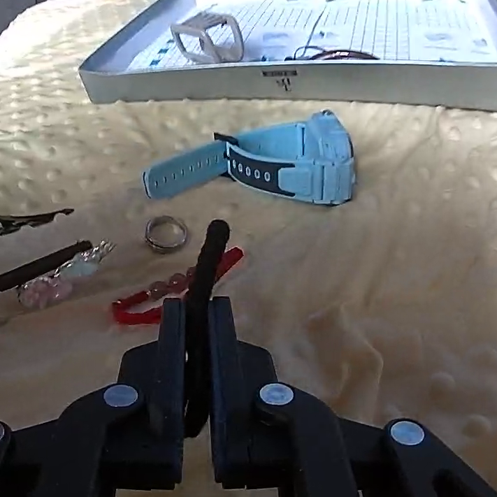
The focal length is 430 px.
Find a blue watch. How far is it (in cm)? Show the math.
Position in the image: (303, 161)
Edges: (172, 157), (353, 157)
Apparent size = 353 - 172 = 181 px
Physical size ≈ 9.4 cm
Distance from the camera = focal length · physical size / apparent size = 430 · 9.4 / 181 = 22.3 cm
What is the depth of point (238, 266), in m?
0.18
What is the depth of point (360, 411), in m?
0.12
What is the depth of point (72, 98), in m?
0.38
